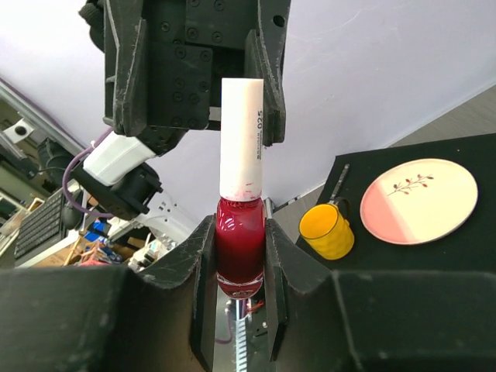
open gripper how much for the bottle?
1.7 centimeters

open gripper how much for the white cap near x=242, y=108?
1.5 centimeters

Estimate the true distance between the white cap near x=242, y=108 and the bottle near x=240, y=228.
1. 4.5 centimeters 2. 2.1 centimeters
1

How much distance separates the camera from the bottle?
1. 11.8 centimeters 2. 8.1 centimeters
1

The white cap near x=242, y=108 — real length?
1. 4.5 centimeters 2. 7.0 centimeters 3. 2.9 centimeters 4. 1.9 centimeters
1

